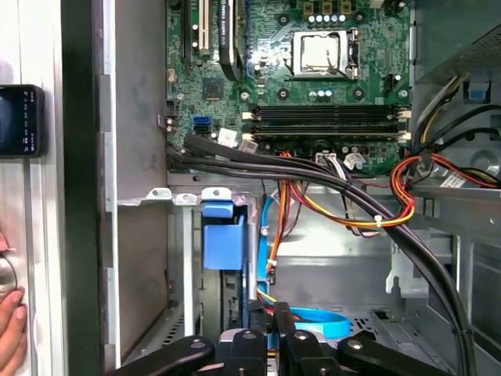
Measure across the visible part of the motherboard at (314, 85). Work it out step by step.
True size ~ 24.4 cm
Opposite edges: (167, 83), (410, 87)
Size in pixels = sqrt((410 - 167)**2 + (87 - 83)**2) = 243 px
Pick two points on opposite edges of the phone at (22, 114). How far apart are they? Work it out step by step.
True size ~ 7.9 cm
Opposite edges: (22, 84), (22, 157)
Size in pixels = 157 - 84 = 73 px
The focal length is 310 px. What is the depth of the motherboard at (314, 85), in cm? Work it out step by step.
Depth = focal length * true size / size in pixels = 310 * 24.4 / 243 = 31.1 cm
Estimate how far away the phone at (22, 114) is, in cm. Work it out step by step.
Depth = focal length * true size / size in pixels = 310 * 7.9 / 73 = 33.5 cm
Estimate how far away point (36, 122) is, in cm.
33.4
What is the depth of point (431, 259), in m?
0.211
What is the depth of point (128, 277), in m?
0.238
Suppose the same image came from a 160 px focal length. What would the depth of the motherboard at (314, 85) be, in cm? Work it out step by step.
Depth = focal length * true size / size in pixels = 160 * 24.4 / 243 = 16.1 cm
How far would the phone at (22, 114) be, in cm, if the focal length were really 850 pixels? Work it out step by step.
Depth = focal length * true size / size in pixels = 850 * 7.9 / 73 = 92.0 cm
